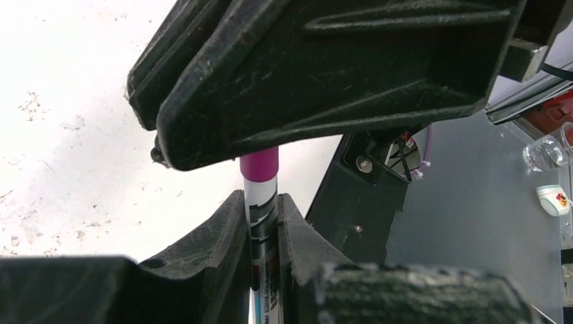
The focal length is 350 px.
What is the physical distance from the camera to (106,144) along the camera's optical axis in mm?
404

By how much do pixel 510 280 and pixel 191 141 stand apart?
71.2 centimetres

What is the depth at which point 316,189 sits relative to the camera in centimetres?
50.9

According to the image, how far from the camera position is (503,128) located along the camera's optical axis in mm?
794

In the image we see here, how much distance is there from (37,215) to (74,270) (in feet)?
1.290

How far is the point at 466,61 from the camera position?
8.7 cm

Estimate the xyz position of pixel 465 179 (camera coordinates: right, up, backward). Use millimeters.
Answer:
(336, -33, -665)

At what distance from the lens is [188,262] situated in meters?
0.075

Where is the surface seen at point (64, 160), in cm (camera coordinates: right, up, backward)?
(-24.6, 0.2, -37.8)

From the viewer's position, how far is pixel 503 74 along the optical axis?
0.094m

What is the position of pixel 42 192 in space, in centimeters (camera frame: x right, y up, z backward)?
(-25.6, -3.2, -35.6)

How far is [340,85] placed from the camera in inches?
3.13

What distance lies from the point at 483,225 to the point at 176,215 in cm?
53.9

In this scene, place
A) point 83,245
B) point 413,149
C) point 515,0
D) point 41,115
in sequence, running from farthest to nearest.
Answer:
point 413,149, point 41,115, point 83,245, point 515,0

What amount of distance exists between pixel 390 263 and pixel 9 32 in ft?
1.908

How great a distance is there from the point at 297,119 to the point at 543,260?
793 mm

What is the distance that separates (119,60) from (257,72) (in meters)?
0.458

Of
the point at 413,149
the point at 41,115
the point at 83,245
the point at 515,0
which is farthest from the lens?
the point at 413,149

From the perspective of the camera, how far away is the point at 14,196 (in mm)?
344

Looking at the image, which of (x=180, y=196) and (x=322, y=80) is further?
(x=180, y=196)

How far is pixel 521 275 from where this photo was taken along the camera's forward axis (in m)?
0.630

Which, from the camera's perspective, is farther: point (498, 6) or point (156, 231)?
point (156, 231)

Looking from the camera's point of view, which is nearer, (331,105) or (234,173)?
(331,105)
